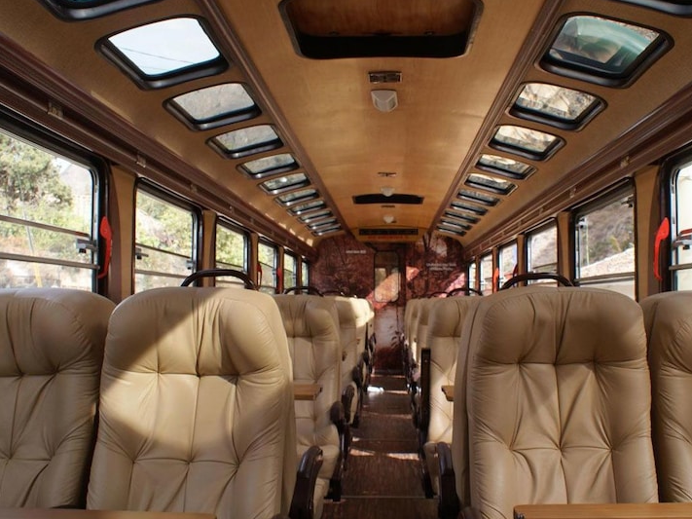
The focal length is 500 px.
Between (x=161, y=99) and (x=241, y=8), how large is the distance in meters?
1.00

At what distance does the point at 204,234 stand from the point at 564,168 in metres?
3.38

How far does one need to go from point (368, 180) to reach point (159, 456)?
4.79 m

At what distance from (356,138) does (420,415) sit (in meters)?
2.41

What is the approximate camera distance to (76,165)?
3.16 meters

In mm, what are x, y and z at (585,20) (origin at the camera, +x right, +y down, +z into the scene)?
(1185, -1178, 2400)

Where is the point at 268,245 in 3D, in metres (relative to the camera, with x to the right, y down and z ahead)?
(-1.22, -0.22, 8.04)

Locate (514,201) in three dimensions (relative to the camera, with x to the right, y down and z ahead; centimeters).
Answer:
(201, -70, 585)

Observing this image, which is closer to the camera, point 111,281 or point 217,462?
point 217,462

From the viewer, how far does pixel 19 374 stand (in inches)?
74.3

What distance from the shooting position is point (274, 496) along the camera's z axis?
5.22 ft

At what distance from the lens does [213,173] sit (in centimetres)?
461

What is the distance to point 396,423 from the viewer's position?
5720mm

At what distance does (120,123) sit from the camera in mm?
3032

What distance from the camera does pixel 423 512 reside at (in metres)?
3.27

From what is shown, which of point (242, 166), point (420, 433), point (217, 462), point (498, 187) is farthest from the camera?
point (498, 187)

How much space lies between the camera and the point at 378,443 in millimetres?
4895

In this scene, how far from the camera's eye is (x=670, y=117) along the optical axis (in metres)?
2.62

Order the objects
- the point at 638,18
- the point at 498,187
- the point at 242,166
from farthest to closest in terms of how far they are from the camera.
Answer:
the point at 498,187
the point at 242,166
the point at 638,18

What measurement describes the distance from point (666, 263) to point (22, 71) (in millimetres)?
3609

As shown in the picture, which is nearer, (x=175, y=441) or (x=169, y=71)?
(x=175, y=441)

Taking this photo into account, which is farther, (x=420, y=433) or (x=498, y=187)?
(x=498, y=187)

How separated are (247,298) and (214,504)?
648 millimetres
